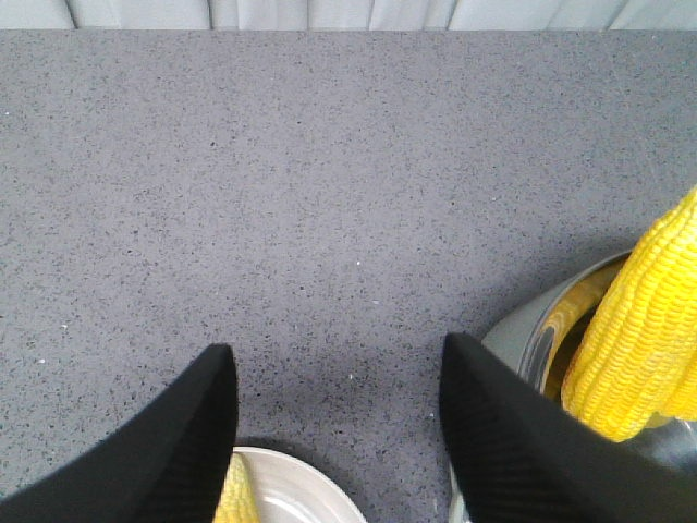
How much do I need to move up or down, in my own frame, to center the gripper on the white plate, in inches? 8.6 inches down
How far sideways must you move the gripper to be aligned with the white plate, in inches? 0.9 inches to the left
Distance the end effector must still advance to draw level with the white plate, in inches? approximately 6.8 inches
